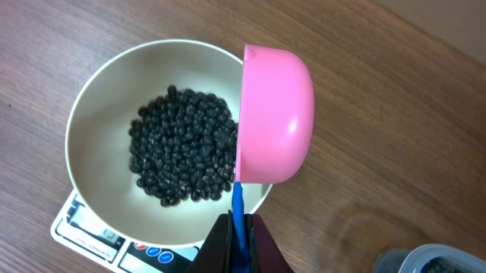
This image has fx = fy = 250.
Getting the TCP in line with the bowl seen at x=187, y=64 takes 5 centimeters left and 4 centimeters up.
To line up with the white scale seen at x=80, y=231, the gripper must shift left.
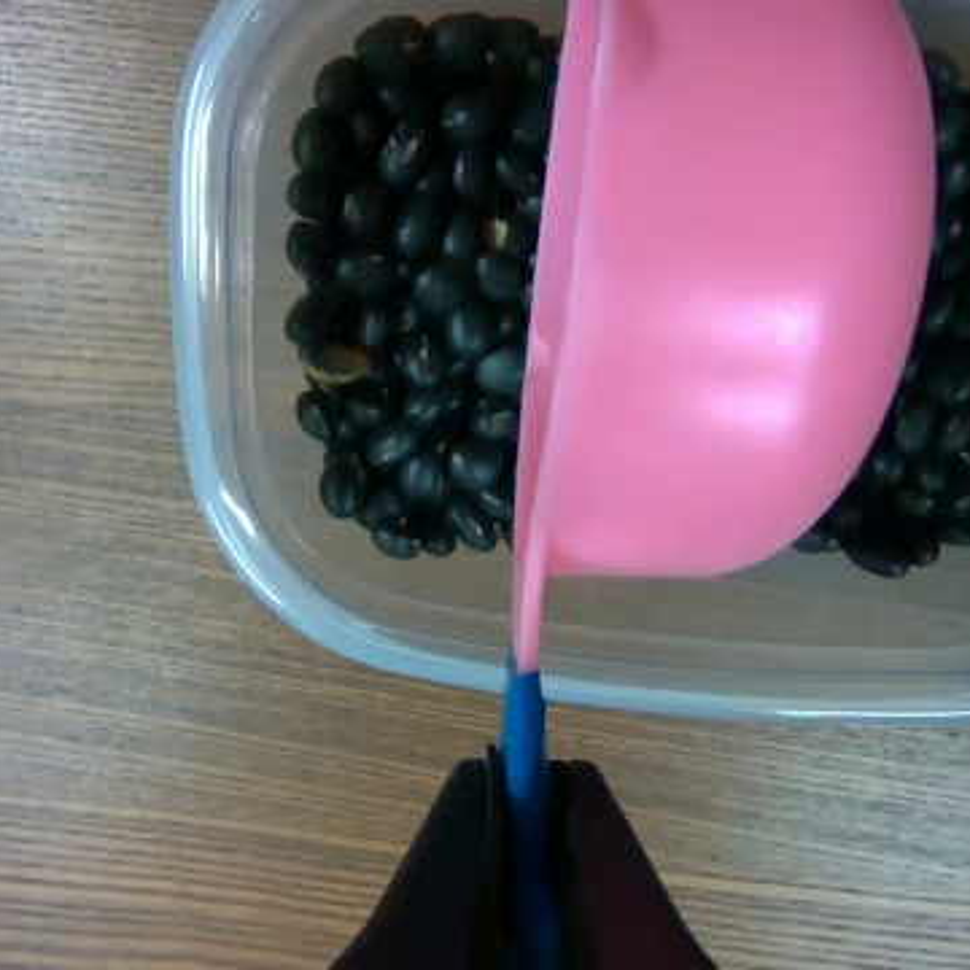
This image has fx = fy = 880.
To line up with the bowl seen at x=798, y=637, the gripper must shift right.
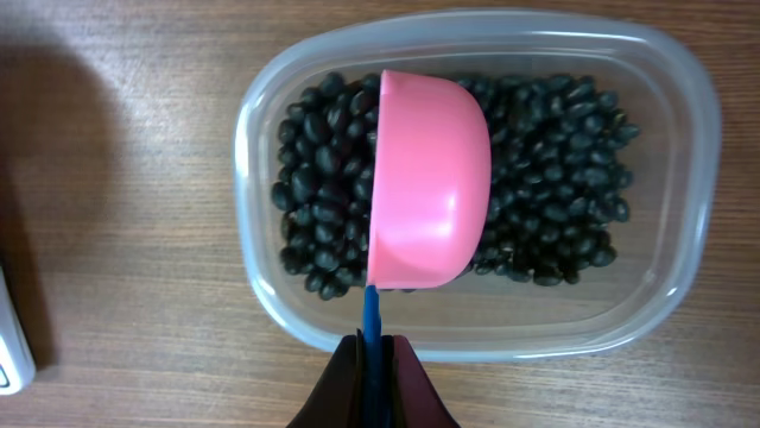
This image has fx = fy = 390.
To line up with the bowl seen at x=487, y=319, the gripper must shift right.
